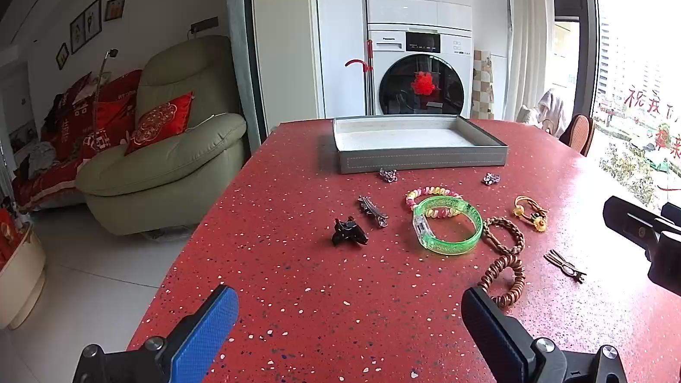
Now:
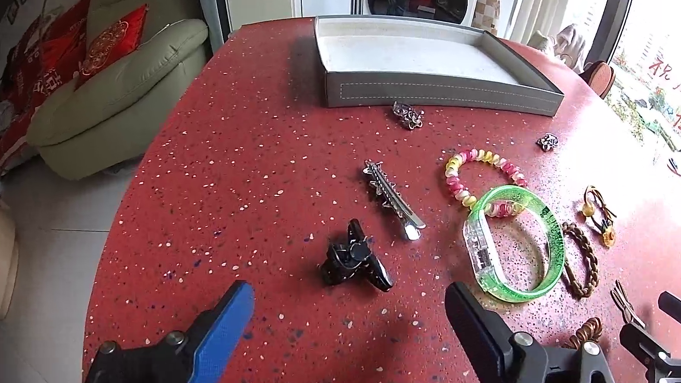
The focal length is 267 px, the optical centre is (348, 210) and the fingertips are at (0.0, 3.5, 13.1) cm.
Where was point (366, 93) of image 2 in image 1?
[363, 164]
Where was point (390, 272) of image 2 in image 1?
[369, 240]
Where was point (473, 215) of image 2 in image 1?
[417, 212]
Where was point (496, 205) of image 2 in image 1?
[436, 210]
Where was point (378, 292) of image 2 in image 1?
[361, 246]
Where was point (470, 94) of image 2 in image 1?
[434, 158]
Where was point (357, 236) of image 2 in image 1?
[351, 220]
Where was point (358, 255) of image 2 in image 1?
[350, 226]
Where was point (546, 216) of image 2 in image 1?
[471, 211]
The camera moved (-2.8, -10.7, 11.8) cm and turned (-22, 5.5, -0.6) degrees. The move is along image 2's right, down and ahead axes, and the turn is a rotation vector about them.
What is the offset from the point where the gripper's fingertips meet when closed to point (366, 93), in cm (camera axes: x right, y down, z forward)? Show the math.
In image 1: (363, 164)
Lens distortion: too large to triangulate
Depth by eye ≈ 22.1 cm
Right of the camera ≈ 1.6 cm
Down from the camera ≈ -10.4 cm
Offset = (right, down, depth) - fingertips = (1.6, -10.4, 22.1) - (0.0, 3.5, 13.1) = (1.6, -13.9, 9.0) cm
Is that point where the fingertips would close? no
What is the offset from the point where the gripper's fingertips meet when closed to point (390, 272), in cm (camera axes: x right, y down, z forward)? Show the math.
In image 1: (369, 240)
Lens distortion: small
With the camera's turn undone = (369, 240) rotated by (22, -5.5, 0.6) degrees = (343, 136)
Shift in y = 136 - 272 = -136 px
Pixels from centre = 136 - 210 = -74 px
Depth = (focal length × move down - pixels from centre × move ahead) / shift = (267 × (-10.7) - (-74) × 11.8) / (-136) = (-2856.9 - (-873.2)) / (-136) = -1983.7 / (-136) = 14.6 cm
Right of the camera = (x - centre x) × depth / focal length = (390 - 348) × 14.6 / 267 = 2.3 cm
Down from the camera = (y - centre y) × depth / focal length = (272 - 210) × 14.6 / 267 = 3.4 cm
Offset = (right, down, depth) - fingertips = (2.3, 3.4, 14.6) - (0.0, 3.5, 13.1) = (2.3, -0.1, 1.5) cm
Is that point where the fingertips would close? maybe
